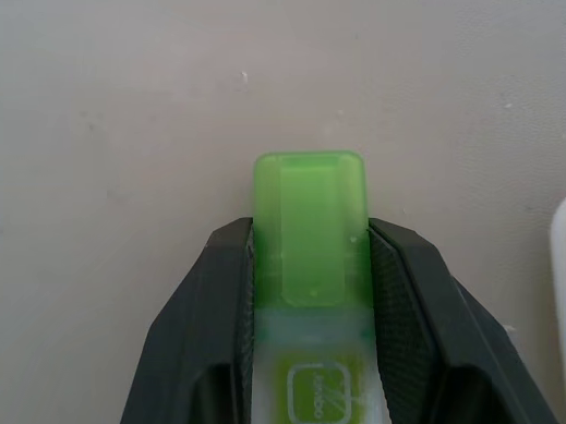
Question: distance camera the light-green highlighter seen at [310, 207]
[inches]
Answer: 3.4 in

Question: Which is nearer to the camera, would you say: the spot at pixel [452, 133] or the spot at pixel [275, 216]?
Answer: The spot at pixel [275, 216]

Question: the depth at the spot at pixel [354, 183]? [inches]
Answer: 3.5 in

Question: The spot at pixel [300, 274] or the spot at pixel [242, 97]: which one is nearer the camera?
Answer: The spot at pixel [300, 274]

Question: How far is the spot at pixel [172, 181] from where the picture was taken? [inches]
Answer: 4.2 in

